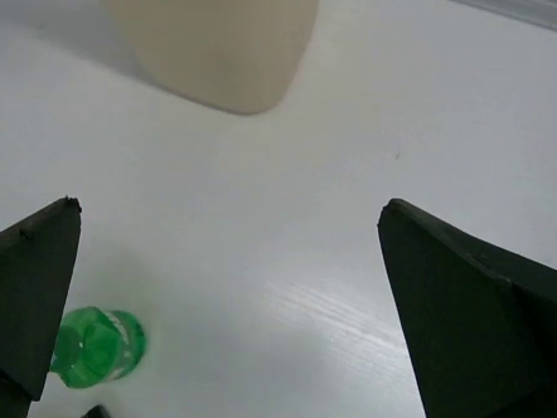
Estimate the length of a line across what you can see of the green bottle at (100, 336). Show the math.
True size ≈ 5.8 cm
Edges: (93, 385), (105, 309)
Size in the image = √((105 - 93)² + (385 - 309)²) = 77 px
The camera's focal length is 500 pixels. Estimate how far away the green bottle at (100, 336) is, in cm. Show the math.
Depth = focal length · true size / size in the image = 500 · 5.8 / 77 = 37.7 cm
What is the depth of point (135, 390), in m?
0.478
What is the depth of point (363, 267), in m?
0.500
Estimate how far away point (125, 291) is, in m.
0.513
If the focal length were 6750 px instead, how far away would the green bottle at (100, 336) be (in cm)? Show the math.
Depth = focal length · true size / size in the image = 6750 · 5.8 / 77 = 508.4 cm
